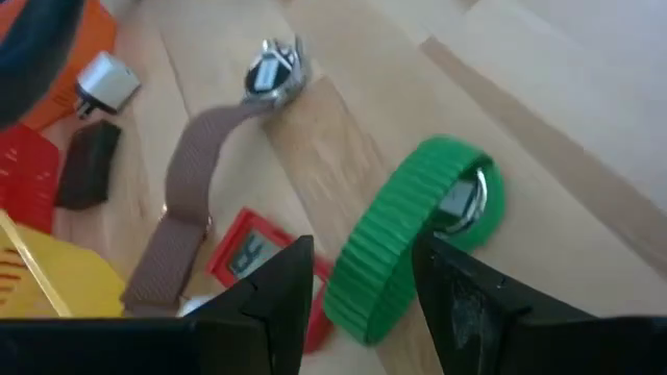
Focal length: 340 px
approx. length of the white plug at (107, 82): 54mm
